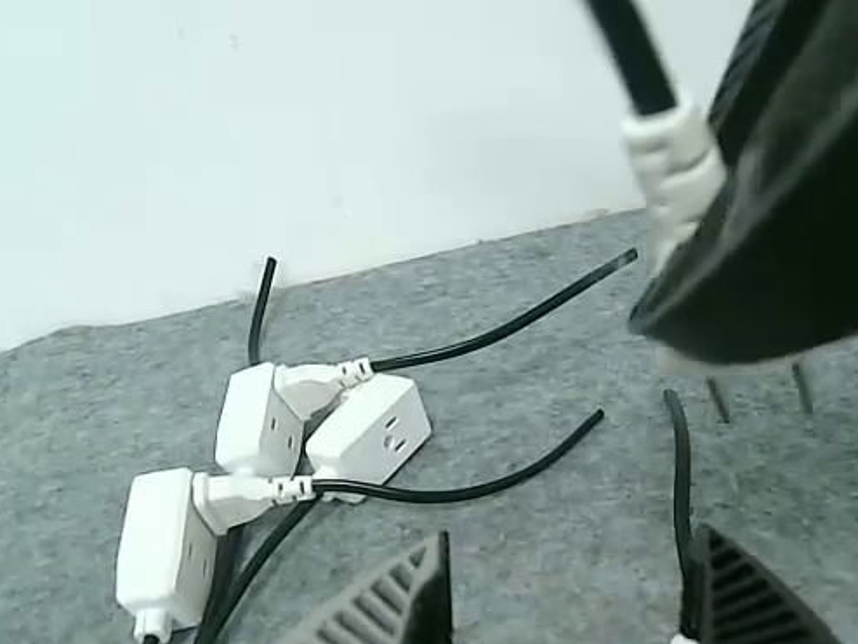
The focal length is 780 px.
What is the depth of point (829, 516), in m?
0.277
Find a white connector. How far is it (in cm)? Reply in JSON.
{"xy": [379, 426], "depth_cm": 29.9}
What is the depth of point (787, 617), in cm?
10.4
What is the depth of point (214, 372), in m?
0.383
